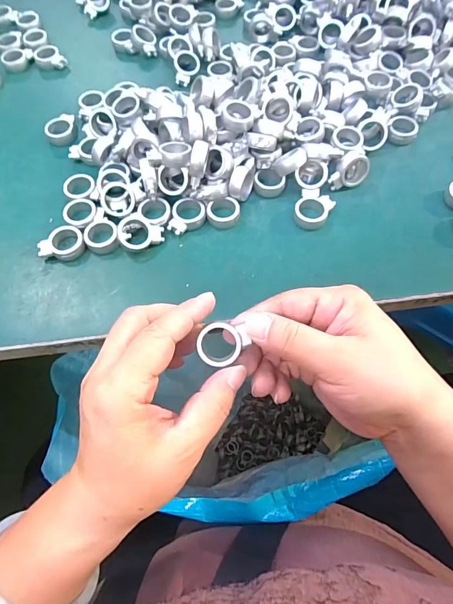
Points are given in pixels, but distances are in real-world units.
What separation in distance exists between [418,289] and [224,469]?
2.128 feet

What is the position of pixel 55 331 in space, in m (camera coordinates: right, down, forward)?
(-0.118, 0.021, 0.261)

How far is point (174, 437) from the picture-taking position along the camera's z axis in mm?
190

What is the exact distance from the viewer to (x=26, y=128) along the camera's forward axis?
35.6 centimetres

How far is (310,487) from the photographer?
307 millimetres

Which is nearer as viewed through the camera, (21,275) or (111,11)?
(21,275)

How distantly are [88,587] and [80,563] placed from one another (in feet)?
0.142

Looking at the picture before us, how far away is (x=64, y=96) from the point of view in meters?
0.378

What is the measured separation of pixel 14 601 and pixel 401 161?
39.5 centimetres

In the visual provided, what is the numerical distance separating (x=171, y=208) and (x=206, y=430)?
0.575 feet

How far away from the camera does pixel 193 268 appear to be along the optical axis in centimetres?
28.1

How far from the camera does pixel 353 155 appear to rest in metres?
0.297

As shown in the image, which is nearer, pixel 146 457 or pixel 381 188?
pixel 146 457

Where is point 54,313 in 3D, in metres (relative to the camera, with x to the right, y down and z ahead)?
(-0.121, 0.008, 0.267)

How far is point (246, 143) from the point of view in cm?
29.4

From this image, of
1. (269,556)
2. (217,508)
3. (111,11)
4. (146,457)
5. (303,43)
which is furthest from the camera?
(111,11)

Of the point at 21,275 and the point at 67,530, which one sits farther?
the point at 21,275

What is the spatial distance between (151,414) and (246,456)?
26.62 inches

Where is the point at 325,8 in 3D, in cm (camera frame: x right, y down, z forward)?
(10.0, -29.9, 38.6)

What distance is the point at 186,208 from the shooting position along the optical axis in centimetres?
30.2

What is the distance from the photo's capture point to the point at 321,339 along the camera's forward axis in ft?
0.642

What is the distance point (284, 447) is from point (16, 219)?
0.710m

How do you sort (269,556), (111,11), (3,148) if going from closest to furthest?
1. (269,556)
2. (3,148)
3. (111,11)
